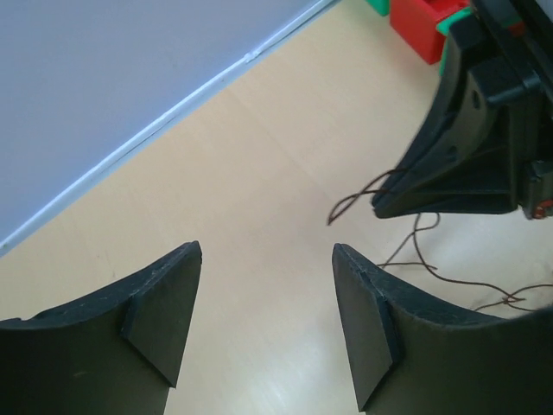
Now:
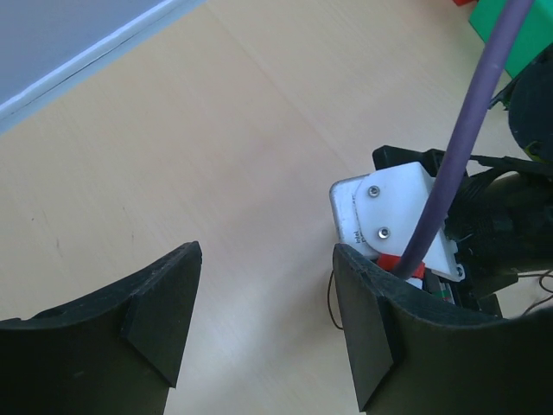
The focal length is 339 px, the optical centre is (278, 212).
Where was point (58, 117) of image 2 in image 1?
[120, 180]
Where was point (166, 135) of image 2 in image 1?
[194, 188]
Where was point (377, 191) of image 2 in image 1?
moved
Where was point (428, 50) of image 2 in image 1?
[404, 104]
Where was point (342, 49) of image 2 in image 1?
[332, 111]
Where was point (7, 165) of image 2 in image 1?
[84, 217]
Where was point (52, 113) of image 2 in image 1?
[116, 178]
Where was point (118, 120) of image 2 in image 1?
[161, 180]
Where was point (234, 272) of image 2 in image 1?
[241, 295]
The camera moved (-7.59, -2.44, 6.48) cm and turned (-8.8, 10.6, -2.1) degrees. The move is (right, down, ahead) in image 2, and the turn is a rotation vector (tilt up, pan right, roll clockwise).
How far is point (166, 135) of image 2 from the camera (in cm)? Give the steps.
Match in image 1: (194, 188)
Lens distortion: small
Corrected for the turn = (194, 188) rotated by (8.8, -10.6, 2.1) degrees = (122, 126)
Parallax in x = 122 - 166 = -44 px
Pixels from centre = 122 - 278 = -156 px
Depth = (focal length × move right - pixels from centre × move ahead) / parallax = (339 × (-7.59) - (-156) × 6.48) / (-44) = (-2573.01 - (-1010.88)) / (-44) = -1562.13 / (-44) = 35.5 cm
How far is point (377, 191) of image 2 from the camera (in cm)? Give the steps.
Match in image 1: it moved, so can't triangulate
Depth by eye ≈ 15.3 cm
